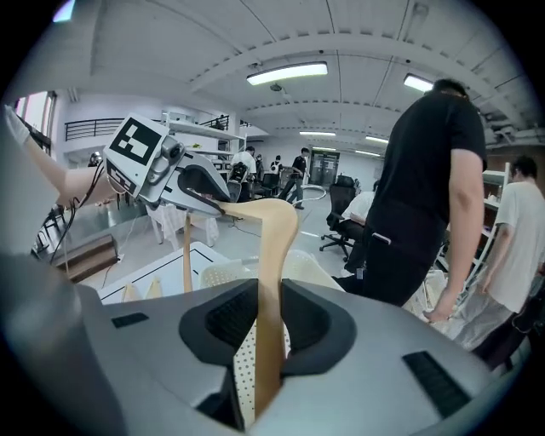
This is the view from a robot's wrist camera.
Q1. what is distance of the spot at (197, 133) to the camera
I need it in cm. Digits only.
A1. 238.4

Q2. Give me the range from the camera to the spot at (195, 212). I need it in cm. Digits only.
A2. 20.1

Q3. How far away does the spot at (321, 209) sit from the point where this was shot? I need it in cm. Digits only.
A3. 405.4

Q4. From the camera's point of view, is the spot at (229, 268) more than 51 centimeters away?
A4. nope

